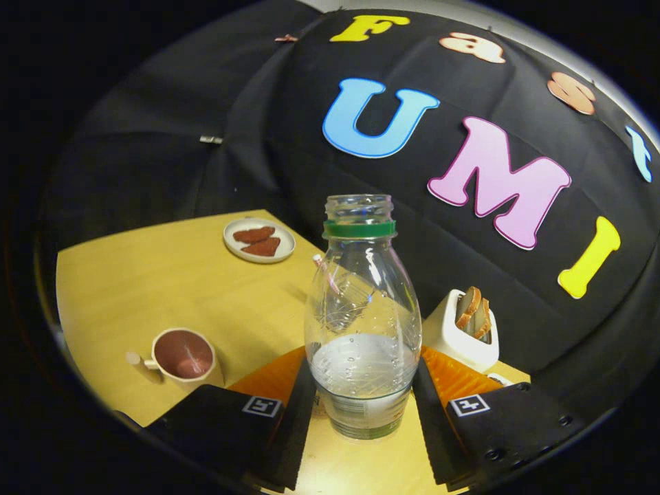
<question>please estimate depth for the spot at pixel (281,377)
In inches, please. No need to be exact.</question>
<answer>4 in</answer>
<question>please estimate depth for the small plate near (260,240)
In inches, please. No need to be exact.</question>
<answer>25 in</answer>
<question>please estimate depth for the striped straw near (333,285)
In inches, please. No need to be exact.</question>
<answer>4 in</answer>
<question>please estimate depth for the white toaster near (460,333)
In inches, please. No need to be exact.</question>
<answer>10 in</answer>
